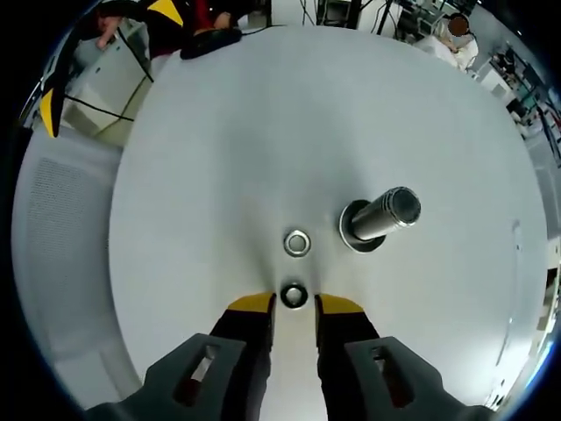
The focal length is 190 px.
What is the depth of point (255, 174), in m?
0.14
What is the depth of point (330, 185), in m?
0.14
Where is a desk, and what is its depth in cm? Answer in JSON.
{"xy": [202, 158], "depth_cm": 14.8}
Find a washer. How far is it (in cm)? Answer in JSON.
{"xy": [294, 296], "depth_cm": 12.3}
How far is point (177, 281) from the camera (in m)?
0.13
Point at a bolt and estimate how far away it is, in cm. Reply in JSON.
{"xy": [381, 218], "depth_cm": 7.8}
